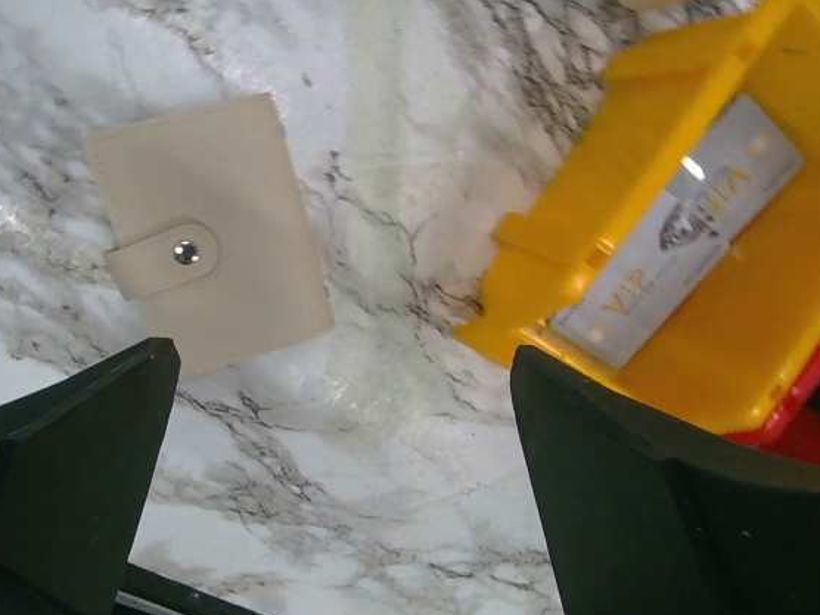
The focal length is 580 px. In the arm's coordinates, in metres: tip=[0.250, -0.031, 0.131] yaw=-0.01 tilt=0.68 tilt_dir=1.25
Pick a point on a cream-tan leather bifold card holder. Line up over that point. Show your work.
Cream-tan leather bifold card holder: at (216, 254)
Spot straight below the gripper: (287, 276)
Error right in the image ~ -0.030 m
Error up in the image ~ 0.012 m
Image right, in the arm's axes = (cos(yaw), sin(yaw)) = (cos(-0.01), sin(-0.01)) = (1.000, -0.010)
Image up, in the arm's axes = (-sin(yaw), cos(yaw)) = (0.010, 1.000)
Move = error right * image right + error up * image up = -0.030 * (1.000, -0.010) + 0.012 * (0.010, 1.000) = (-0.030, 0.012) m
New position = tip + move = (0.250, -0.031) + (-0.030, 0.012) = (0.220, -0.019) m
Length of the move = sqrt((-0.030)**2 + 0.012**2) = 0.032 m
Lined up before the move (within 0.02 m)? 0.032 >= 0.02, so no
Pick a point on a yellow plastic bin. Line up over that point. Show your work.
Yellow plastic bin: at (723, 360)
Spot straight below the gripper: (287, 276)
Error right in the image ~ 0.195 m
Error up in the image ~ -0.041 m
Image right, in the arm's axes = (cos(yaw), sin(yaw)) = (cos(-0.01), sin(-0.01)) = (1.000, -0.010)
Image up, in the arm's axes = (-sin(yaw), cos(yaw)) = (0.010, 1.000)
Move = error right * image right + error up * image up = 0.195 * (1.000, -0.010) + (-0.041) * (0.010, 1.000) = (0.195, -0.043) m
New position = tip + move = (0.250, -0.031) + (0.195, -0.043) = (0.445, -0.074) m
Length of the move = sqrt(0.195**2 + (-0.043)**2) = 0.200 m
Lined up before the move (within 0.02 m)? 0.200 >= 0.02, so no
